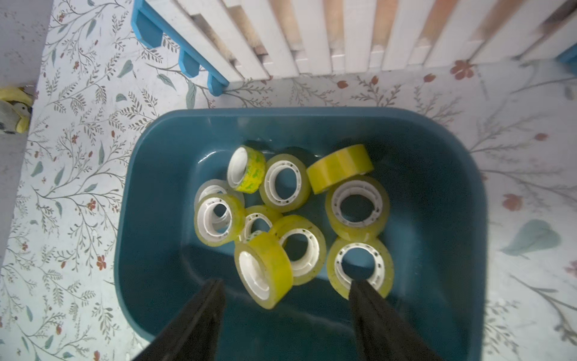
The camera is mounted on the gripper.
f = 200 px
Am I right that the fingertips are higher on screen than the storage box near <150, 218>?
No.
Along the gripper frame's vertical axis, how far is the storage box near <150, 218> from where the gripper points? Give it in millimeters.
27 mm down.
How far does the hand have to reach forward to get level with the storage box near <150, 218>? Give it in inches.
3.4 in.
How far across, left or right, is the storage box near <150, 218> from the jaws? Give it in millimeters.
126 mm left.
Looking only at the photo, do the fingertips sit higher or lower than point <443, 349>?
Higher.
